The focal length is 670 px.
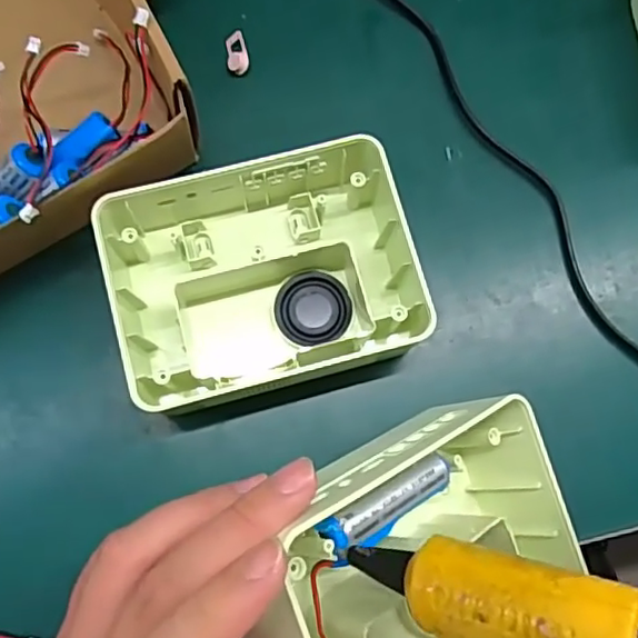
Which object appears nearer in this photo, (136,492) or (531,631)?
(531,631)

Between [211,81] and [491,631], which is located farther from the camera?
[211,81]

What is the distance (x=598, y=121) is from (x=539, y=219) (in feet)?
0.232

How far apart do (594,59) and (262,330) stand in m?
0.248

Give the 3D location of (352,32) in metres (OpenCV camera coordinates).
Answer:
(0.020, -0.165, 0.388)

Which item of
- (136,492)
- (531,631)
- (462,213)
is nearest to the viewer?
(531,631)

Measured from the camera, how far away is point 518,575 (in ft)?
0.651

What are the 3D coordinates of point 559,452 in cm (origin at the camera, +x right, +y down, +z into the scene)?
(12.5, 6.9, 34.7)

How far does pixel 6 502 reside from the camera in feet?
1.071

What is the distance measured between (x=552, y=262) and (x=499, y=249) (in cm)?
3.0

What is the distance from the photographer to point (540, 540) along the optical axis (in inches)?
11.86

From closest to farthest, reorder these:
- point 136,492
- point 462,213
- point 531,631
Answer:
point 531,631, point 136,492, point 462,213

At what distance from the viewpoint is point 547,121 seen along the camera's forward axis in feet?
1.245

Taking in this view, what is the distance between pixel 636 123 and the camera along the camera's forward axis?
0.382 m

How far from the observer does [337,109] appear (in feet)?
1.252

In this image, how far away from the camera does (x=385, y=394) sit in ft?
1.132

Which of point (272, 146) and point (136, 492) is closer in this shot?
point (136, 492)

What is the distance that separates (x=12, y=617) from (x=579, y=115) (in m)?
0.392

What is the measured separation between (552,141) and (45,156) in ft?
0.880

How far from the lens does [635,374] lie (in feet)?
1.153

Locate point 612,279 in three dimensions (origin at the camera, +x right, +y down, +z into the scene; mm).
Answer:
(159, -21, 362)

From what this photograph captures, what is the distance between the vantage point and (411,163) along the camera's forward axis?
0.374m

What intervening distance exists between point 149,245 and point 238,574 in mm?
216
